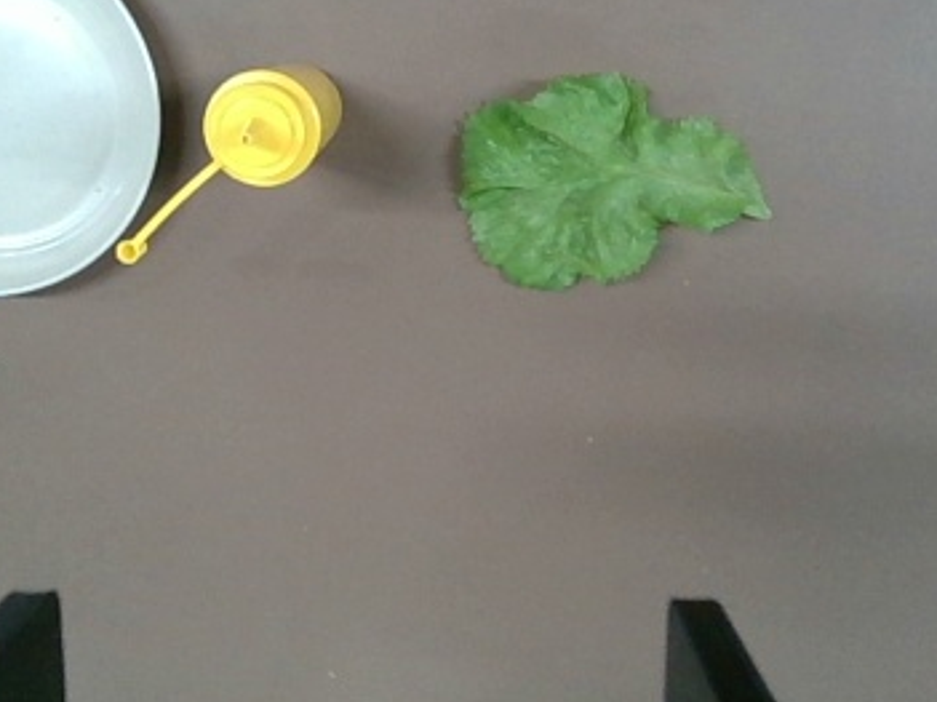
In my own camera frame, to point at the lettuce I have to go up.
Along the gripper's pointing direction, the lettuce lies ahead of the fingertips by 400 millimeters.
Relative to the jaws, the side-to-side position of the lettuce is 103 millimeters right.
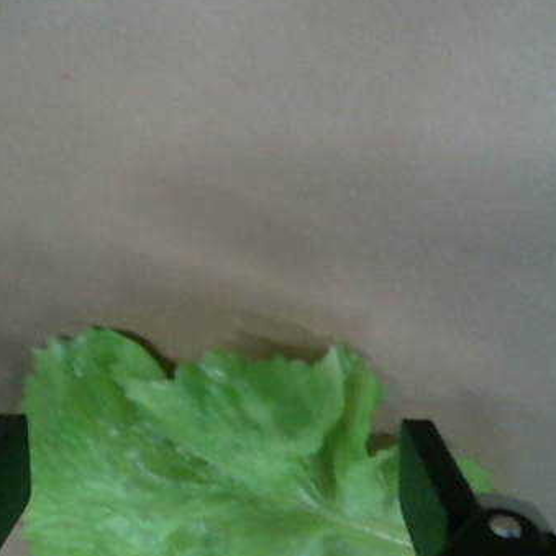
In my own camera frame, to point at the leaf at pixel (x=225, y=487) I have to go down.
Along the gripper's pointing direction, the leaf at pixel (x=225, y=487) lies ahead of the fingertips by 18 millimeters.
